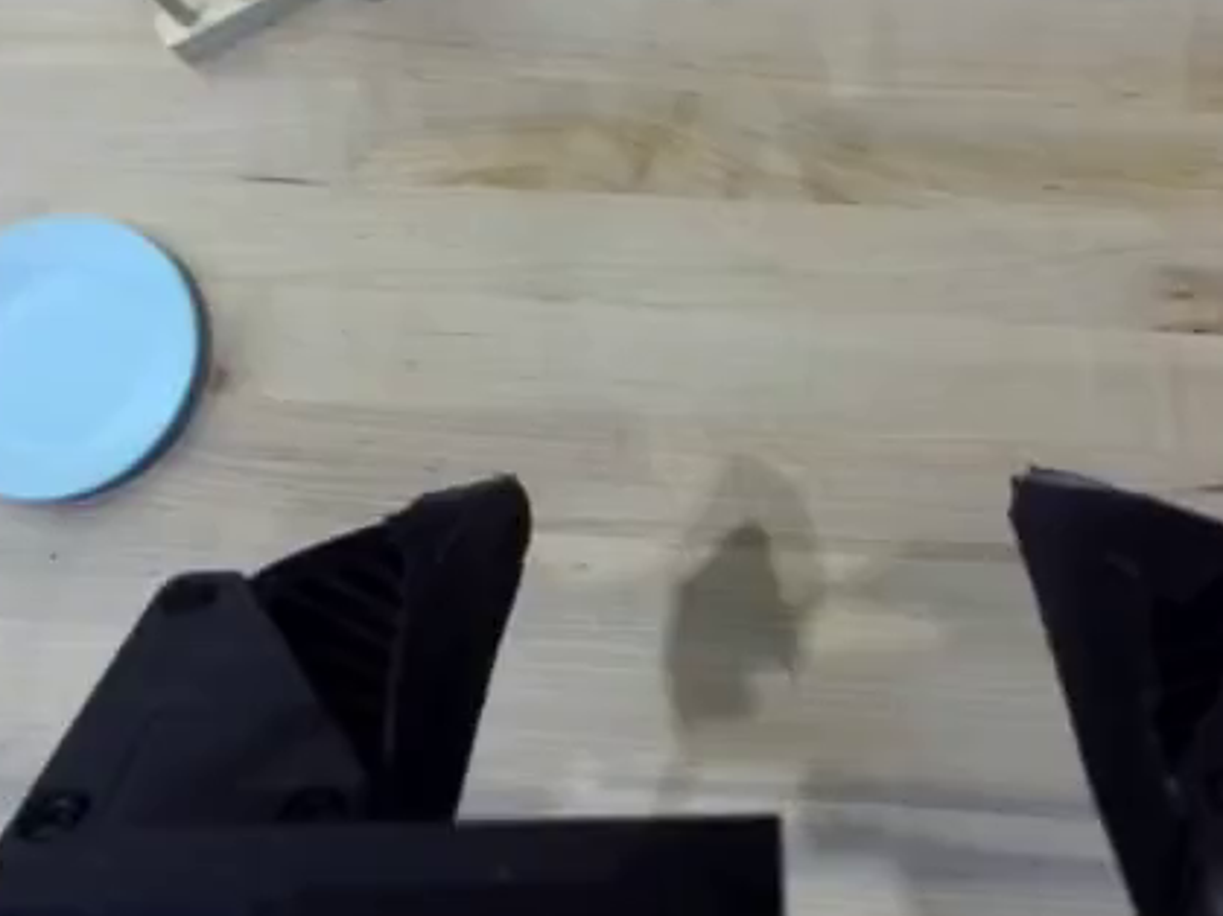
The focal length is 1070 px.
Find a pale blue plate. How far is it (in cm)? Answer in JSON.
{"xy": [59, 336], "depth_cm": 42.1}
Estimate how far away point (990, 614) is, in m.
0.389
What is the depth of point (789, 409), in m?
0.406
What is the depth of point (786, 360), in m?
0.409
